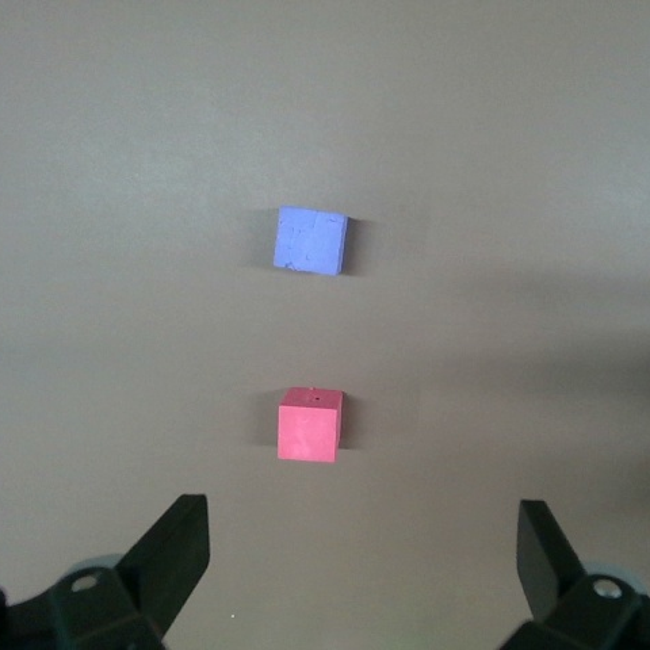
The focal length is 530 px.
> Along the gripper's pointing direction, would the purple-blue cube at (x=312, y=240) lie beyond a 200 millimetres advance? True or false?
True.
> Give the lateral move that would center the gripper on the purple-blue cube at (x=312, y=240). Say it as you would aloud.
Left: seventy-one millimetres.
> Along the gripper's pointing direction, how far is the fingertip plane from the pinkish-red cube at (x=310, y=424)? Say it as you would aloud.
Three hundred seventy-two millimetres.
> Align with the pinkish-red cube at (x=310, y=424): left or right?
Left.
